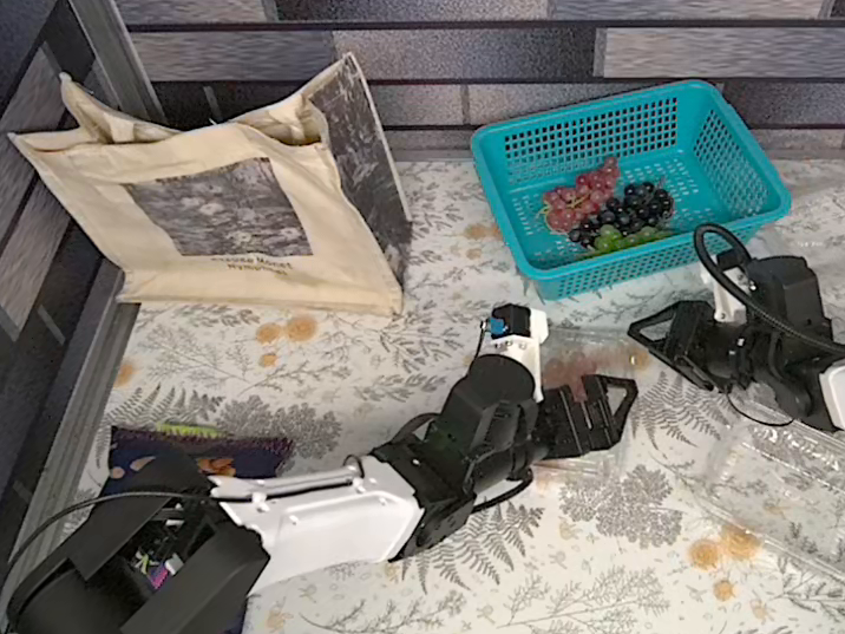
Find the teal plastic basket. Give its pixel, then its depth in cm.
(587, 196), 114.7 cm
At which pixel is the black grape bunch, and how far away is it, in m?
(639, 204), 1.128 m
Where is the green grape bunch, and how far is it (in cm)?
(608, 240), 108.3 cm
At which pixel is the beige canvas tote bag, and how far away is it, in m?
(301, 202), 0.948 m
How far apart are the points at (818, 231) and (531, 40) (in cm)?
46.3
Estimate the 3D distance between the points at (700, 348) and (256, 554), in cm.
52.3
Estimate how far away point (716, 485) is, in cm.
92.3
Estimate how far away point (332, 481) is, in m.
0.58
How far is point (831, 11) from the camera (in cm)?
110.4
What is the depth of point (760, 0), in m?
1.09
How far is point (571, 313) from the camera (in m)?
1.07
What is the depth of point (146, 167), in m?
0.88
